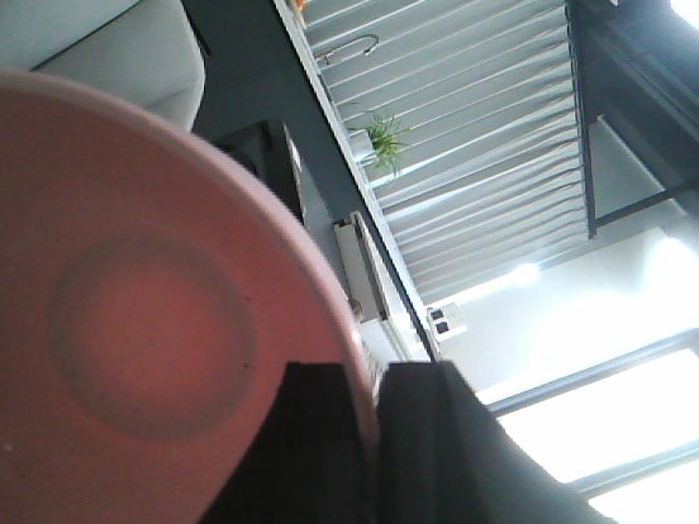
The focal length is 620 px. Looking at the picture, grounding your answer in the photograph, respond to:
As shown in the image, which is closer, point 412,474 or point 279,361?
point 412,474

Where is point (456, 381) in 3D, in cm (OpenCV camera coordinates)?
(1.9, 2.1, 11.0)

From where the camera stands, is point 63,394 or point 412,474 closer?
point 412,474

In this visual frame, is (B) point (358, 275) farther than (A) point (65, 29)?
Yes

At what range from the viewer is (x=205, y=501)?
6.63 inches

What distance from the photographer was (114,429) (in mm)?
180

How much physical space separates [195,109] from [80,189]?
3.234 ft

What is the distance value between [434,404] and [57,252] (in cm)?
10.9

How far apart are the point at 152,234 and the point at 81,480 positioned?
7.3cm

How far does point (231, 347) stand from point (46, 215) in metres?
0.06

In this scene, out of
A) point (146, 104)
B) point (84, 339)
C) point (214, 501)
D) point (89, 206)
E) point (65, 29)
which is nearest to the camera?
point (214, 501)

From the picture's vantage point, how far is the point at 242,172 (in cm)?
11.6

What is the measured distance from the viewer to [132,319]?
0.17 meters

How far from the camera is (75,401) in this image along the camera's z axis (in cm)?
17.9

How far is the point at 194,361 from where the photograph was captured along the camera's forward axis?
0.17 m

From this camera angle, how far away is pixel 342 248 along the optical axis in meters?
2.34

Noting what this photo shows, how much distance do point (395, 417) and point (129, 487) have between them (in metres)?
0.10

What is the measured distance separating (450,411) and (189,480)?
0.10 meters

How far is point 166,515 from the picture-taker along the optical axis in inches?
6.71

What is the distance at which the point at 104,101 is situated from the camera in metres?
0.11

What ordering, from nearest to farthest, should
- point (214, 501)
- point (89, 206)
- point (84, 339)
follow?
1. point (214, 501)
2. point (89, 206)
3. point (84, 339)

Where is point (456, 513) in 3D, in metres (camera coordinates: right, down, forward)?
(0.014, 0.033, 0.084)

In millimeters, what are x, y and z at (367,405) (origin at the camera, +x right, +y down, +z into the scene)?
(3, 24, 107)
